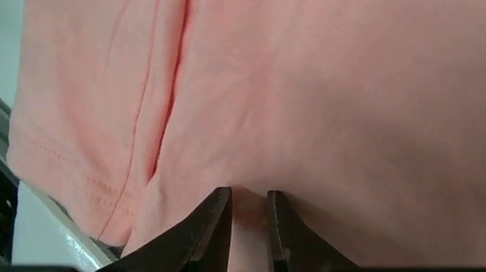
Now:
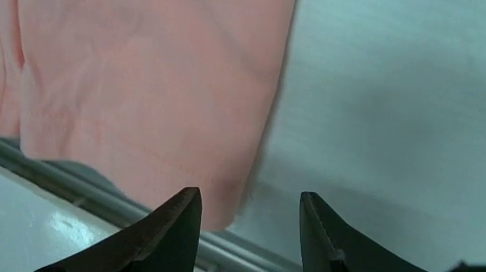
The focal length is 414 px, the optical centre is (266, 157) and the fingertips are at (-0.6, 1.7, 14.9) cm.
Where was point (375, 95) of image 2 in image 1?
out of view
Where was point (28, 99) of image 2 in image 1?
[148, 217]
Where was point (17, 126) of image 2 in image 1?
[126, 237]
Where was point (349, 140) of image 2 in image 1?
out of view
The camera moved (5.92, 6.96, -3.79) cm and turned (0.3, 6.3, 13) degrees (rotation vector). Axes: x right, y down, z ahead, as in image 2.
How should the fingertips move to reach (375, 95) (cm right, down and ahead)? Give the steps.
In image 1: out of view, so can't triangulate
Estimated depth ≈ 15.1 cm
Right of the camera = (x − centre x) × depth ÷ focal length = (375 − 266) × 15.1 ÷ 414 = 4.0 cm
Down from the camera = (y − centre y) × depth ÷ focal length = (95 − 157) × 15.1 ÷ 414 = -2.3 cm
Offset = (right, down, depth) − fingertips = (4.0, -2.3, 15.1) − (-0.6, 1.7, 14.9) = (4.6, -4.0, 0.2) cm
If I closed now, would that point be between the fingertips? no
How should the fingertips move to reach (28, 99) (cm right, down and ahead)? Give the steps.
In image 1: (148, 217)
Lens distortion: small
Without the rotation = (148, 217) rotated by (-0.3, -6.3, -13) degrees = (115, 253)
Disparity in y = 253 − 99 = 154 px
Pixels from centre = 253 − 157 = 96 px
Depth = (focal length × move down − pixels from centre × move ahead) ÷ disparity = (414 × 6.96 − 96 × (-3.79)) ÷ 154 = (2881.44 − (-363.84)) ÷ 154 = 3245.28 ÷ 154 = 21.1 cm
Right of the camera = (x − centre x) × depth ÷ focal length = (28 − 266) × 21.1 ÷ 414 = -12.1 cm
Down from the camera = (y − centre y) × depth ÷ focal length = (99 − 157) × 21.1 ÷ 414 = -3.0 cm
Offset = (right, down, depth) − fingertips = (-12.1, -3.0, 21.1) − (-0.6, 1.7, 14.9) = (-11.5, -4.7, 6.2) cm
If I closed now, would that point be between the fingertips? no
